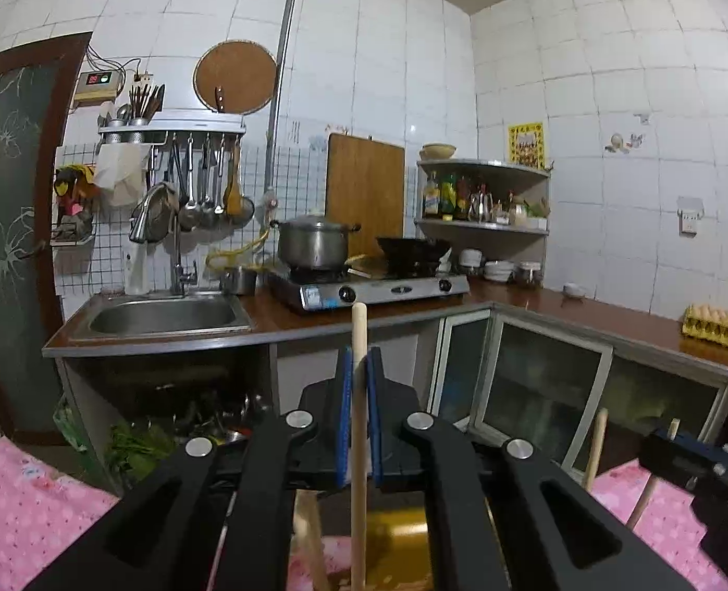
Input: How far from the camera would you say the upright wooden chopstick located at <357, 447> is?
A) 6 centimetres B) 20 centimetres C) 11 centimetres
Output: C)
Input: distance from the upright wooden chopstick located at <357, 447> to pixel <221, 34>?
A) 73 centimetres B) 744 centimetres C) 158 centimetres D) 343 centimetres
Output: C)
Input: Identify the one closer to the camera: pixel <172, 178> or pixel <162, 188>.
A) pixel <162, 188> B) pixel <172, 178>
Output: A)
